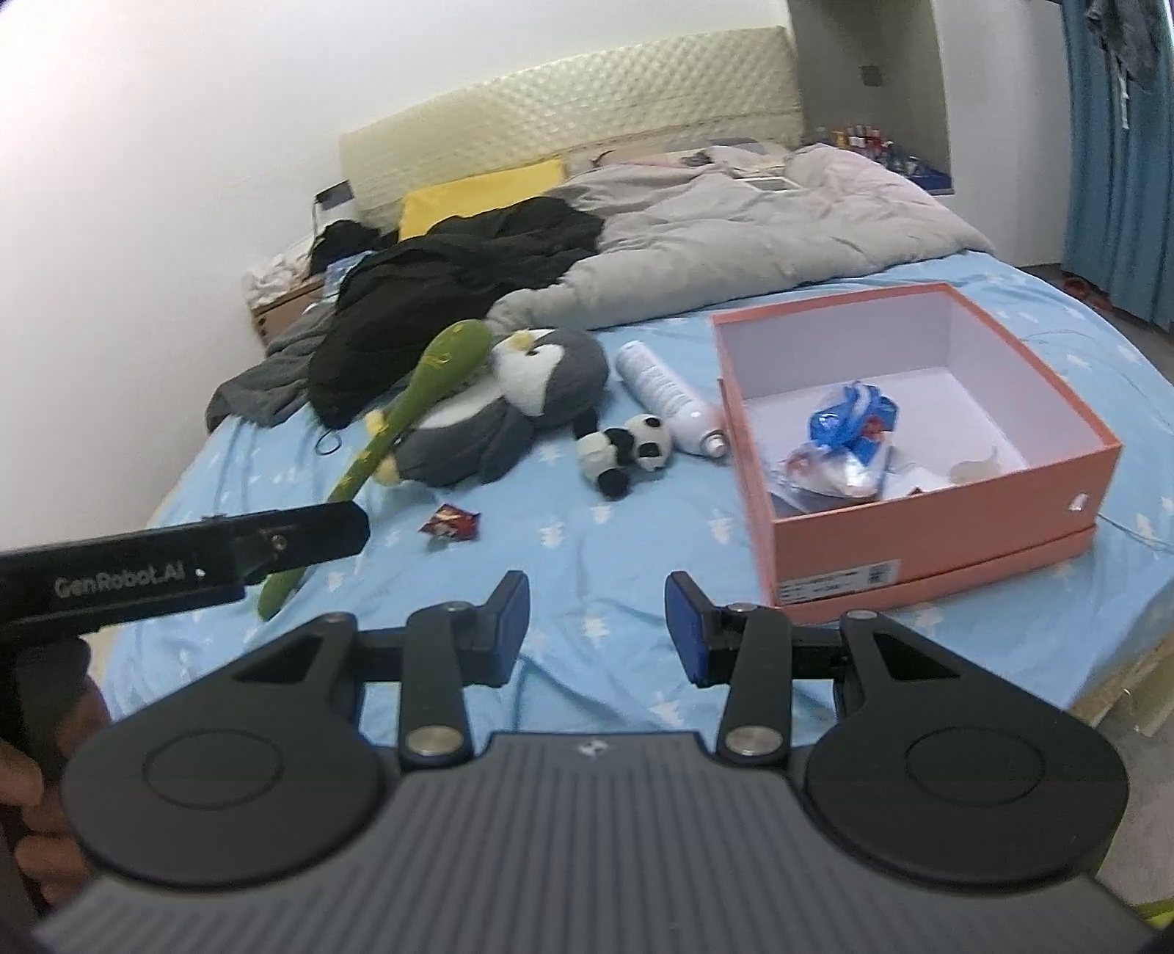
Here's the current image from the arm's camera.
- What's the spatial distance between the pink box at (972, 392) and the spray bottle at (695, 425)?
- The distance is about 34.4 centimetres.
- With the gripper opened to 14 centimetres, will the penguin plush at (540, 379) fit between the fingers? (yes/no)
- Yes
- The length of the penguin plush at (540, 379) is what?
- Around 28.7 centimetres long.
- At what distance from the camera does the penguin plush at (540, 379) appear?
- It's roughly 63.7 centimetres from the lens.
